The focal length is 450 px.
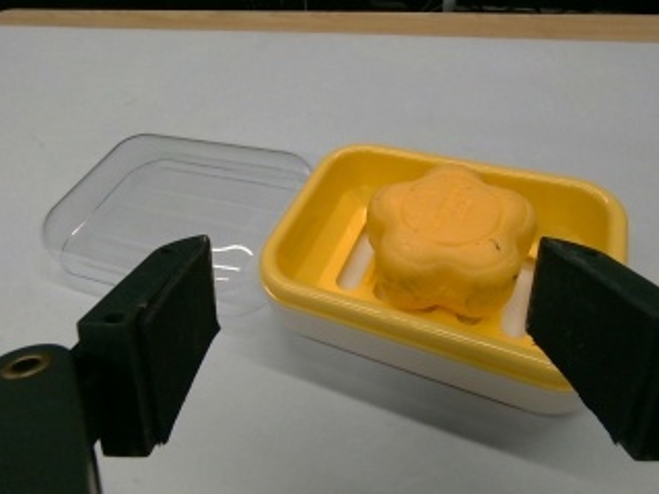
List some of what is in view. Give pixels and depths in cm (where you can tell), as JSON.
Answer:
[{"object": "clear plastic lid", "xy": [176, 213]}, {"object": "orange flower-shaped soap", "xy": [447, 239], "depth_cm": 15.6}, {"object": "yellow soap dish", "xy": [577, 213], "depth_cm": 18.1}]

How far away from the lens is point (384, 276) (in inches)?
6.44

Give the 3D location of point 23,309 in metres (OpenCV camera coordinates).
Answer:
(-0.150, 0.031, 0.220)

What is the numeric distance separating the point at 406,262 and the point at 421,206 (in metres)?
0.025

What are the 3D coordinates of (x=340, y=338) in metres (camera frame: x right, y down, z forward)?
(0.004, 0.034, 0.167)

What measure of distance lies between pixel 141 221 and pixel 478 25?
301 mm

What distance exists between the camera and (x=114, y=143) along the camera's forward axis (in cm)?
30.7

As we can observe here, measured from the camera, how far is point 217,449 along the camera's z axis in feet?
0.539

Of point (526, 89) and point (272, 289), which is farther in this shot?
point (526, 89)

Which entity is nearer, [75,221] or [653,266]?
[653,266]

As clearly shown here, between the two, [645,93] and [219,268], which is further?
[645,93]

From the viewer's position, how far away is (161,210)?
0.833 ft

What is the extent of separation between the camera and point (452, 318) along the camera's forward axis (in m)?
0.166

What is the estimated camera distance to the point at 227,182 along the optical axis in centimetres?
26.4

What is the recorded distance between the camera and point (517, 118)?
0.269m

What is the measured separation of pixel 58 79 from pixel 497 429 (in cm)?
42.4

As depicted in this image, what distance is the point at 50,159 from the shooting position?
0.303 m

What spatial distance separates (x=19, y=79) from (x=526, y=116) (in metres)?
0.417
